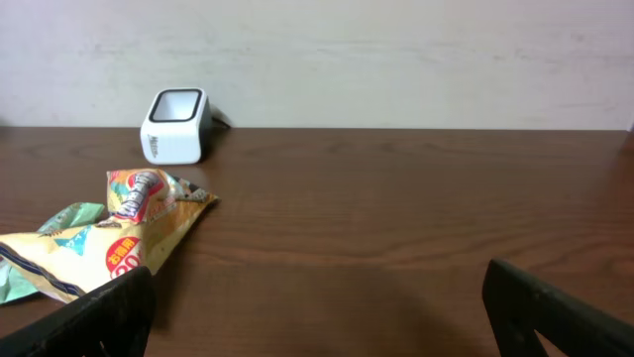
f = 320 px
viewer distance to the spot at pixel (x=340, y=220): 379mm.
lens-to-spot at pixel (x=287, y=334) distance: 257mm.
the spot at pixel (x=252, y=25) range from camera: 533mm.
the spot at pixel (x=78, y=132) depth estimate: 619mm.
